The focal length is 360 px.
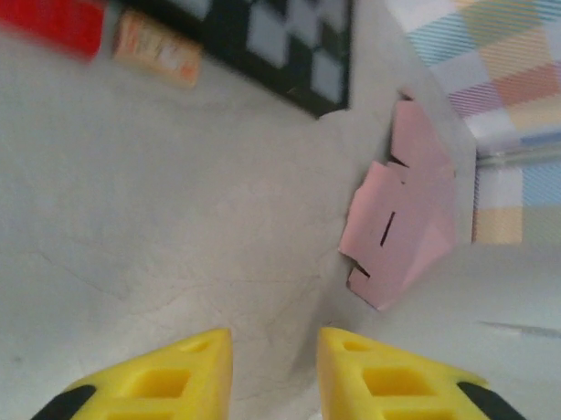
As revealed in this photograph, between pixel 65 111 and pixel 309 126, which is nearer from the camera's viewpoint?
pixel 65 111

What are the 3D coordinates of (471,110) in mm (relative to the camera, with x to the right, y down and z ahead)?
(390, -202, 735)

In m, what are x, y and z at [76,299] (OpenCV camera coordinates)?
(-0.126, 0.056, 0.217)

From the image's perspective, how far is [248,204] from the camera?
322 millimetres

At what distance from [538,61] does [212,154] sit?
600mm

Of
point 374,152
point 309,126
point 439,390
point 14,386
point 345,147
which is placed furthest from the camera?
point 374,152

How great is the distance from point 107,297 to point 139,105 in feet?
0.442

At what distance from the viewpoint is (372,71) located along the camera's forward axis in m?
0.494

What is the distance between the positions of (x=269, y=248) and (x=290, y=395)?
0.144 metres

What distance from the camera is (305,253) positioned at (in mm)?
372

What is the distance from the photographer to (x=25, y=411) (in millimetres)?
195

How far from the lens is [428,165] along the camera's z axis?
1.951 feet

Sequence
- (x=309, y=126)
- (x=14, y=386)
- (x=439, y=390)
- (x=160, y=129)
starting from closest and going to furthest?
(x=439, y=390) < (x=14, y=386) < (x=160, y=129) < (x=309, y=126)

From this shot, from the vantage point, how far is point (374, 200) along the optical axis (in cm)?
44.0

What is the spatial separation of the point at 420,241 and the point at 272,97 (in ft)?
1.133

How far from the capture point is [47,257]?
0.207 metres

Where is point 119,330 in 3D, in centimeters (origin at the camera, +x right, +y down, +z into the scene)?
(-10.7, 8.0, 23.4)

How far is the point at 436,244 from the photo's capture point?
60.0 centimetres

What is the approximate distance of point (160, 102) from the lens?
26.6 cm

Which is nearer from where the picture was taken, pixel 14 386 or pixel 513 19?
pixel 14 386

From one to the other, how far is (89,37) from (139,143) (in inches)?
2.80

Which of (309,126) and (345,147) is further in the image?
(345,147)

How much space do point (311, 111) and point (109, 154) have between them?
220mm
